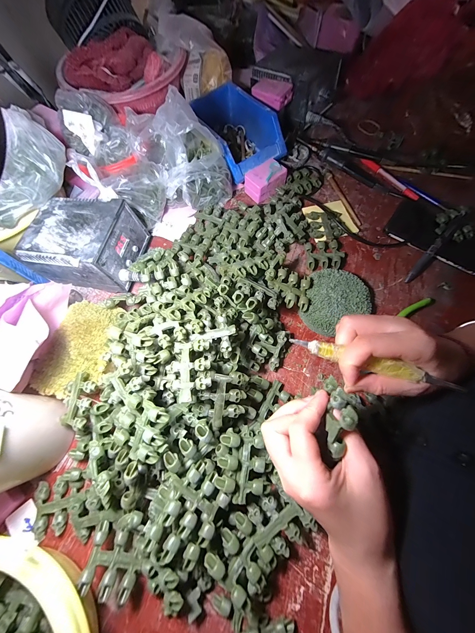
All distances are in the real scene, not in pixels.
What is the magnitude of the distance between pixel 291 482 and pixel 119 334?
0.214 m

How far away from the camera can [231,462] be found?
23.7 cm

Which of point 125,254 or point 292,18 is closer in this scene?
point 125,254

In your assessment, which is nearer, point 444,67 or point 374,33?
point 444,67

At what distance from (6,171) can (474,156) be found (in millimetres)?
781

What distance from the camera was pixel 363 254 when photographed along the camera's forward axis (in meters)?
0.392

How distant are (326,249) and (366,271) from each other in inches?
2.88

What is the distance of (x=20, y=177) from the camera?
1.048ft

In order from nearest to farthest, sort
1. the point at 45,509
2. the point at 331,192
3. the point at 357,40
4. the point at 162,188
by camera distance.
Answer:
the point at 45,509
the point at 162,188
the point at 331,192
the point at 357,40

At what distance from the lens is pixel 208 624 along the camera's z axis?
0.239m

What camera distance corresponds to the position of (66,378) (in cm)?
30.7

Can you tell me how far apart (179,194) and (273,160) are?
183mm

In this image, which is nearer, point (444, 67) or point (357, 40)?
point (444, 67)

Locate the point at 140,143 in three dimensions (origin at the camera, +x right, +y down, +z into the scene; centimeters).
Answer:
(-16.0, -28.5, 38.2)

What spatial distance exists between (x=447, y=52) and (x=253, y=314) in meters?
0.566

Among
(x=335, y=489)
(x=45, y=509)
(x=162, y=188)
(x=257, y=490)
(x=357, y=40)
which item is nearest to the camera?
(x=335, y=489)

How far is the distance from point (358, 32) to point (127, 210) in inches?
25.25

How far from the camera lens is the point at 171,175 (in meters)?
0.396

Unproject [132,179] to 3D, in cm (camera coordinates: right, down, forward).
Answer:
(-16.8, -22.0, 37.1)

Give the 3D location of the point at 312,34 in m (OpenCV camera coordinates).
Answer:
(0.174, -0.656, 0.539)

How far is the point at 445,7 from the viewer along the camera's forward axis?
371 mm

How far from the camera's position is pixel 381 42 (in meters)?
0.458

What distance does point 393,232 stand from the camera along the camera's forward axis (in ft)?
1.286
